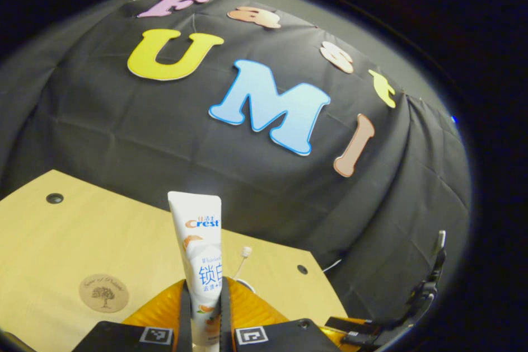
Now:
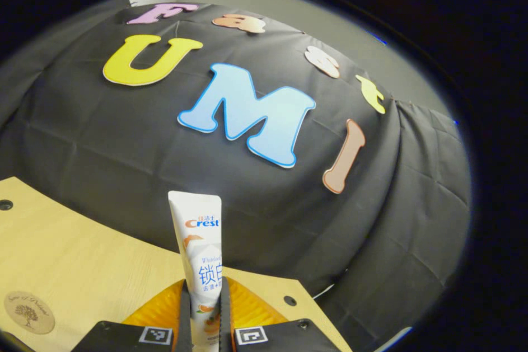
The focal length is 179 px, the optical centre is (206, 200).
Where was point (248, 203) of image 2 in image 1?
[270, 184]
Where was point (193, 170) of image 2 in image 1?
[224, 157]
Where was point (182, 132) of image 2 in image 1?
[213, 124]
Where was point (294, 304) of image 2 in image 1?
[305, 272]
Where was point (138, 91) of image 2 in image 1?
[167, 85]
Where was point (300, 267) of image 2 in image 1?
[312, 240]
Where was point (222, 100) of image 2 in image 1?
[247, 96]
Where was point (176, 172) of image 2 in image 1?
[210, 158]
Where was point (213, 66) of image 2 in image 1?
[237, 63]
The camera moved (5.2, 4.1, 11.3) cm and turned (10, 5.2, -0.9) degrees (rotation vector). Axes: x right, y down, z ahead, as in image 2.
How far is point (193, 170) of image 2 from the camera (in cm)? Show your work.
Same point in image 1: (224, 157)
Lens distortion: too large to triangulate
Depth by eye ≈ 56.2 cm
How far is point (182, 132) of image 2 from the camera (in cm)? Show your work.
Same point in image 1: (213, 124)
Lens distortion: too large to triangulate
Depth by eye ≈ 53.2 cm
